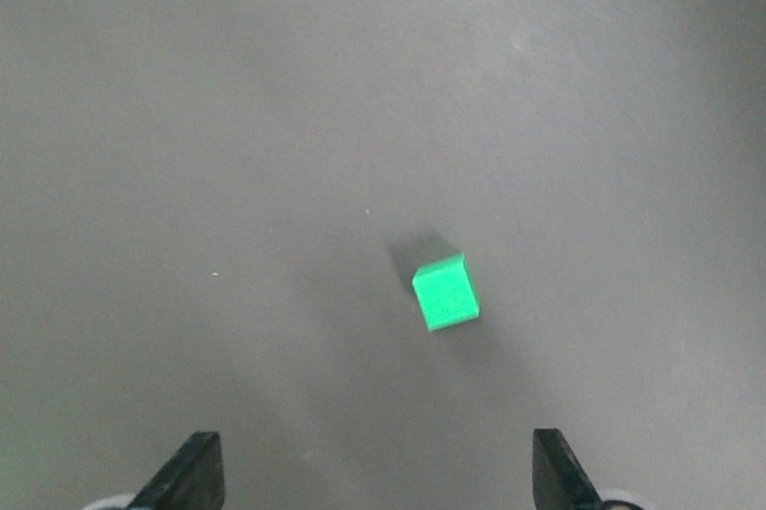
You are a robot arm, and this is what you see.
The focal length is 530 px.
Aligning the fingers with the green cube, as seen in the wrist camera, takes a vertical move of 35 millimeters up.
The depth of the green cube is 344 millimeters.
I need to move sideways to line up with the green cube, and the move is 30 millimeters right.
